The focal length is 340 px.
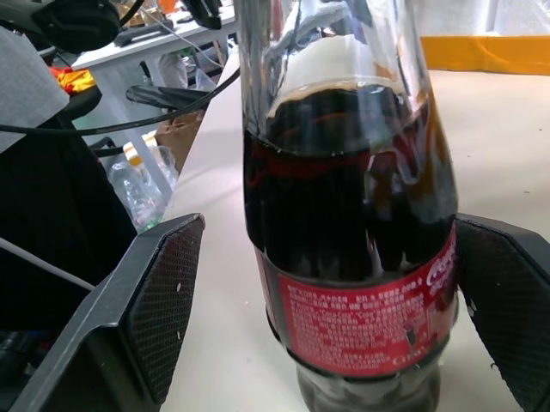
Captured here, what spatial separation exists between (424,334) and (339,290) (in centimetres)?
2.6

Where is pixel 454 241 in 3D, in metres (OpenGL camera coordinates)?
(0.042, -0.008, -0.078)

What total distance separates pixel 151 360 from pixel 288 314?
0.101ft

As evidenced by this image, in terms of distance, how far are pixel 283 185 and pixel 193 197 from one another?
231 millimetres

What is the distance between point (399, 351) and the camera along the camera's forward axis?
7.5 centimetres

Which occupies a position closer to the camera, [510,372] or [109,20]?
[510,372]

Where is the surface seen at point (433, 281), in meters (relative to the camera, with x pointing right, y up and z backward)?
(0.034, -0.016, -0.072)

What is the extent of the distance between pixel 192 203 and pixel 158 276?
22.1 centimetres

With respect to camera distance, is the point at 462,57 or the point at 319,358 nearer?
the point at 319,358

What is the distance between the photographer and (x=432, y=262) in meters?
0.07

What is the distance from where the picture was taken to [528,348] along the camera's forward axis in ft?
0.21

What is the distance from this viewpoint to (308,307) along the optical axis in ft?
0.24

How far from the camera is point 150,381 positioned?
0.06 m

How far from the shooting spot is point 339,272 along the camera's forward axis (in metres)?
0.07

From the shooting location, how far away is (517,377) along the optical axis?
6.7 cm

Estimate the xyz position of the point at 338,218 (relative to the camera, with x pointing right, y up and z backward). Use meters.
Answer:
(0.013, -0.003, -0.065)

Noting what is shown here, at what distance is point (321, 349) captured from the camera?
7.7cm

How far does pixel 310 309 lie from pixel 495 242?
0.141 feet

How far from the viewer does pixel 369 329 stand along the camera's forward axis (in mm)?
71

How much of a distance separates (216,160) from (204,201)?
6.4 cm

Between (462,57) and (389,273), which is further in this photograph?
(462,57)
